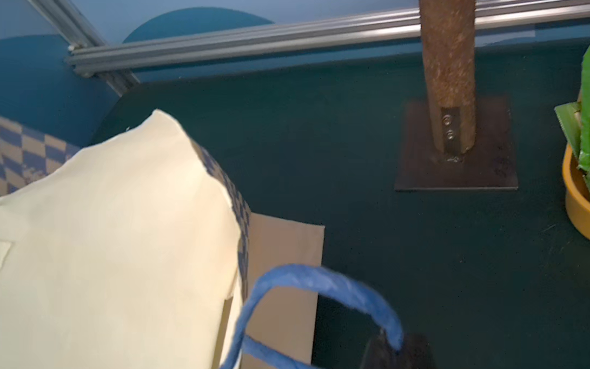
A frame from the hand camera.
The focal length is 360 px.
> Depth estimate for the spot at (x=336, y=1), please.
around 21.1 inches
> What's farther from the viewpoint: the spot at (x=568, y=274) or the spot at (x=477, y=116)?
the spot at (x=477, y=116)
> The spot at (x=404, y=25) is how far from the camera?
around 19.6 inches
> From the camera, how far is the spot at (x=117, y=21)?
around 28.5 inches
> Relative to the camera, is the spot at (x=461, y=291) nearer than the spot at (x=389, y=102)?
yes
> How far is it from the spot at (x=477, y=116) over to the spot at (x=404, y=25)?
around 6.6 inches
